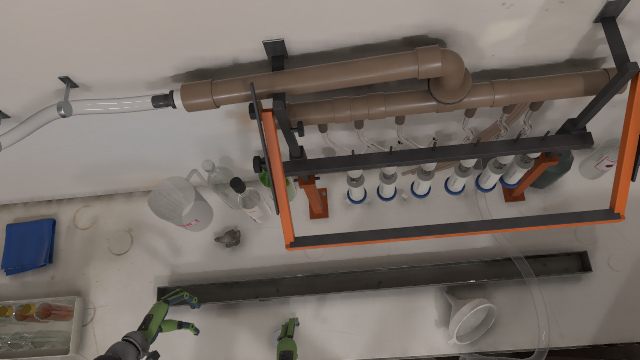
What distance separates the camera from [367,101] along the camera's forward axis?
0.916 metres

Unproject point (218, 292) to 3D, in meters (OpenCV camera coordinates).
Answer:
(-0.308, 0.341, 1.368)

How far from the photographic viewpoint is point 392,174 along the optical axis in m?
1.078

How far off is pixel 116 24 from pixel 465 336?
1128 mm

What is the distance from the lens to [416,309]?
4.245ft

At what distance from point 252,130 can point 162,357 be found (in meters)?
0.731

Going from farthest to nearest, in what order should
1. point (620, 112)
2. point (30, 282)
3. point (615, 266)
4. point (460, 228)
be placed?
point (30, 282) → point (615, 266) → point (620, 112) → point (460, 228)

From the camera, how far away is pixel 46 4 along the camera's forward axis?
2.295ft

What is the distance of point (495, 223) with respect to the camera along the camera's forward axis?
0.885 metres

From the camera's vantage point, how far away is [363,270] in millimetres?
1299

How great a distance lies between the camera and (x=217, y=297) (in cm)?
136.3

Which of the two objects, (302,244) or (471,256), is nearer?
(302,244)

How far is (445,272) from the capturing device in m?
1.317

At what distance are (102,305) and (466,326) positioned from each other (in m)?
1.090

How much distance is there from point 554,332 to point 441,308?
11.98 inches

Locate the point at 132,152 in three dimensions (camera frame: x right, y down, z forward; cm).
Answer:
(-50.9, -7.5, 122.4)

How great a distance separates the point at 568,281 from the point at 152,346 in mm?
1218

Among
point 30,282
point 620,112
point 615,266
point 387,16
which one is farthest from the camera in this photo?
point 30,282

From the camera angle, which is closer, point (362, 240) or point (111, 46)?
point (111, 46)

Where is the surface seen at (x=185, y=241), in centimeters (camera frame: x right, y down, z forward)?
(-42.8, 19.6, 143.7)

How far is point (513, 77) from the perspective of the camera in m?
0.983

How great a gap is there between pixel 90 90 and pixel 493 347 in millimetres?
1189

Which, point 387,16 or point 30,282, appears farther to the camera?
point 30,282
